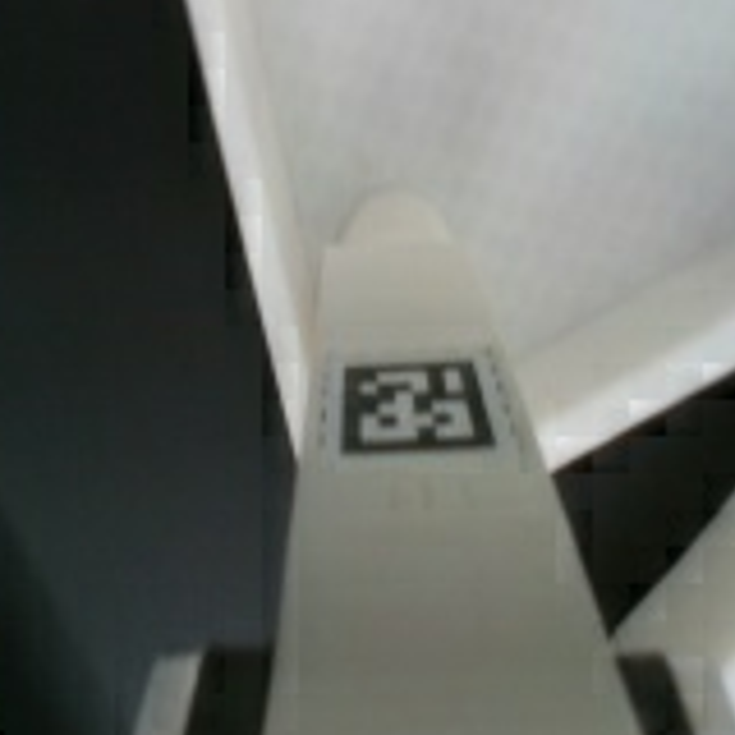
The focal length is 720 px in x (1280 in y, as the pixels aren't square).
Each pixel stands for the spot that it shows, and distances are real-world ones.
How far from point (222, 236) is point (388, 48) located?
5.0cm

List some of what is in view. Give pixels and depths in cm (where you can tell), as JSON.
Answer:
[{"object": "held-side leg", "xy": [434, 548]}, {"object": "tabletop floor", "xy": [548, 43], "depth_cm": 17.2}]

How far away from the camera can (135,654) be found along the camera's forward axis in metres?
0.208

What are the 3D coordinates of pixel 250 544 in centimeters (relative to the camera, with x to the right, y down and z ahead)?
(-3.2, 2.7, 20.0)

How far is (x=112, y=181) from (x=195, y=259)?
2.3 centimetres

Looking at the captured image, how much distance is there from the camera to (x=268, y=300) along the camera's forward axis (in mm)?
162

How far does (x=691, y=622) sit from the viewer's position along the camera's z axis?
0.596 ft

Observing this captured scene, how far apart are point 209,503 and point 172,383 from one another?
0.069 ft

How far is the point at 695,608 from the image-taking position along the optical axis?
0.601ft

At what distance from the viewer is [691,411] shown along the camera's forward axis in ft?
0.618

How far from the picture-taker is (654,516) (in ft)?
0.637

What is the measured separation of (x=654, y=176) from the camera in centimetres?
17.7

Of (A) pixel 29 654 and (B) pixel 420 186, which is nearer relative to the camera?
(B) pixel 420 186

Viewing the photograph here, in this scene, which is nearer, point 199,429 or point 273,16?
point 273,16

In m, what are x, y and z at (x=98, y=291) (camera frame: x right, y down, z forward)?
(-0.069, -0.011, 0.188)

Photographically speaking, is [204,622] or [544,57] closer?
[544,57]

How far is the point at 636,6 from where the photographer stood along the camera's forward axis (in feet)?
0.556
